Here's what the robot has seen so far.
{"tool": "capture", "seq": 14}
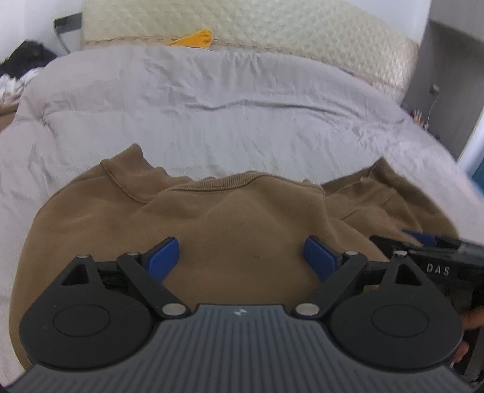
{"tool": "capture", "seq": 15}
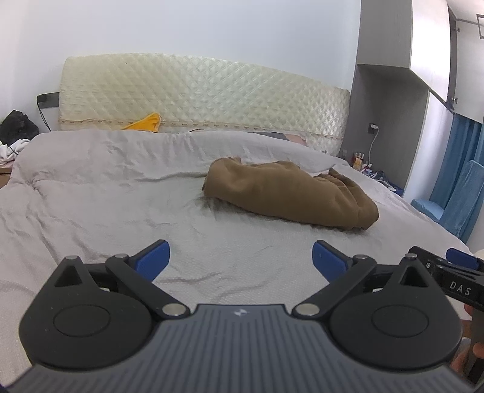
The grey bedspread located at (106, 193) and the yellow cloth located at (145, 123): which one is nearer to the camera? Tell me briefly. I'd say the grey bedspread.
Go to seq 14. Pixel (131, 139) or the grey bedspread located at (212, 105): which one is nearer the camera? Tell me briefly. I'd say pixel (131, 139).
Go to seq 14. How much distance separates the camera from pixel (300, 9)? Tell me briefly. 0.777 metres or so.
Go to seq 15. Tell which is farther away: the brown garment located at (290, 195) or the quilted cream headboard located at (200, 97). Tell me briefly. It would be the quilted cream headboard.
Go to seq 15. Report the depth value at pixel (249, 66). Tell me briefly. The depth is 1.206 metres.
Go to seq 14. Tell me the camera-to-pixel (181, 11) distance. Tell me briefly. It's roughly 0.713 metres from the lens.
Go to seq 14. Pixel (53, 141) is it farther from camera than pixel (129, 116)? No.
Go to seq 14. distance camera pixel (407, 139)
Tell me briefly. The depth is 0.735 metres.
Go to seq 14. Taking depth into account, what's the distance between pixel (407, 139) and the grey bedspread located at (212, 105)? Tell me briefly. Around 0.763 metres.
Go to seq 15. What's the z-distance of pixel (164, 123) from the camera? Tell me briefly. Its depth is about 1.178 metres.
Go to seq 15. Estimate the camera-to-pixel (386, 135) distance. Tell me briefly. The camera is 1.678 metres from pixel (386, 135).
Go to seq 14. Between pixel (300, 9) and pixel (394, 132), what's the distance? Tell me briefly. Somewhere around 0.705 metres.
